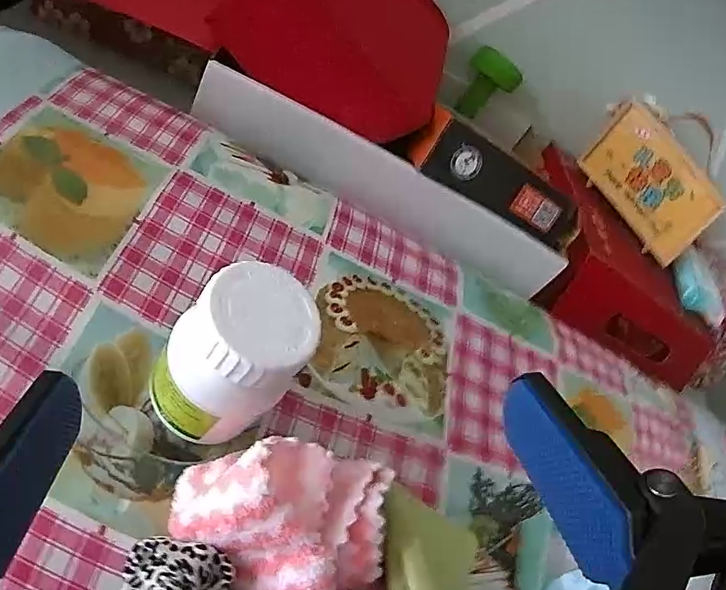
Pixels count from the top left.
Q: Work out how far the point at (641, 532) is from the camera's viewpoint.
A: Approx. 2.6 inches
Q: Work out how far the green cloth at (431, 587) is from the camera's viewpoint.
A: Approx. 8.8 inches
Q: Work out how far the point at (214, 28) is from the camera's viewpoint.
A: Approx. 15.2 inches
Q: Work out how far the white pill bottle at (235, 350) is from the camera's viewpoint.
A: Approx. 7.0 inches
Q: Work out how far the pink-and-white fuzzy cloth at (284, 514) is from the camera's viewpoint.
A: Approx. 7.7 inches
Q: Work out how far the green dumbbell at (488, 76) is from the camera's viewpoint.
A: Approx. 24.3 inches
